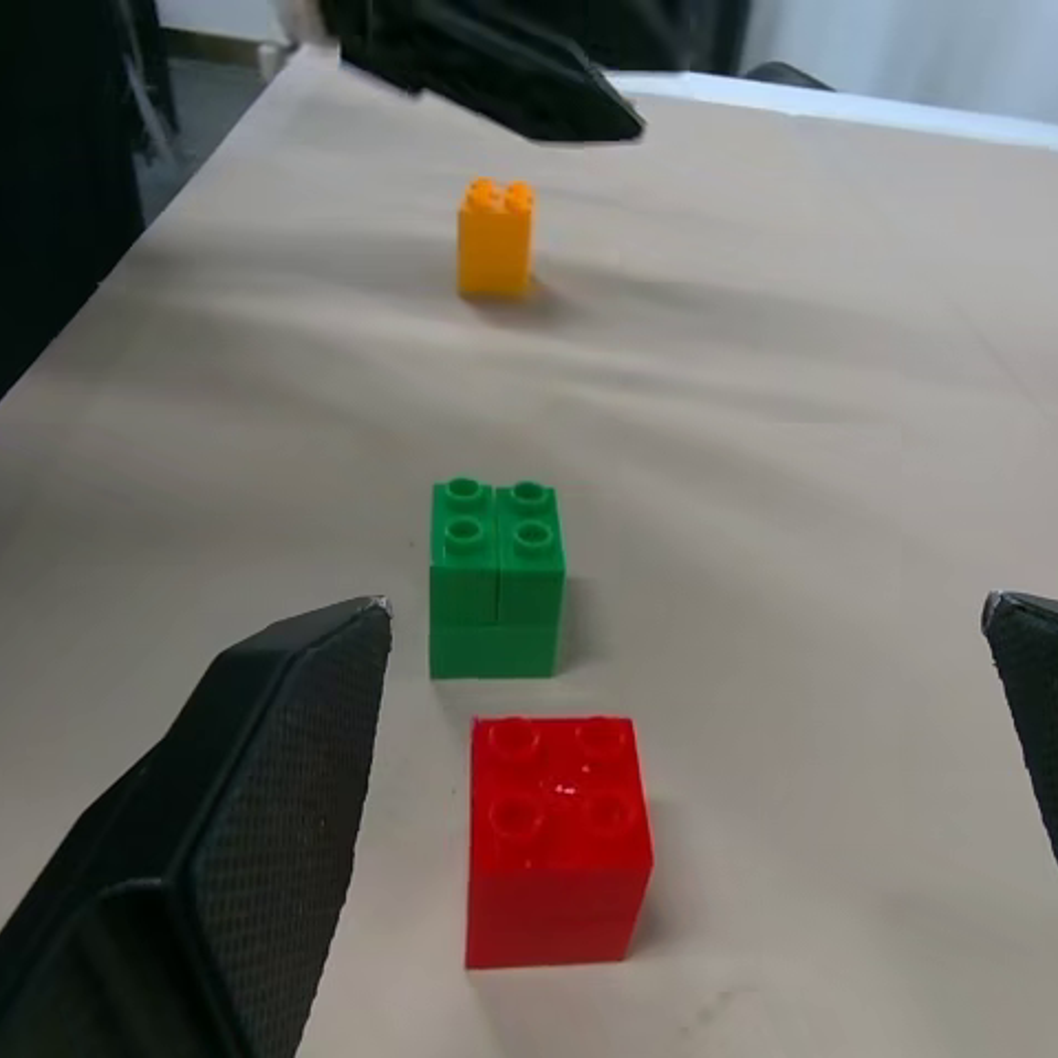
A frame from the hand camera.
If pixel size alone were used to judge real size, would that method overestimate or underestimate the orange-yellow studded plastic block at (494, 219) relative to the small red studded plastic cube at (563, 847)?
underestimate
If depth is the z coordinate along the optical axis, pointing away from the lens, is the depth of the small red studded plastic cube at (563, 847) lower than that of the orange-yellow studded plastic block at (494, 219)?
yes
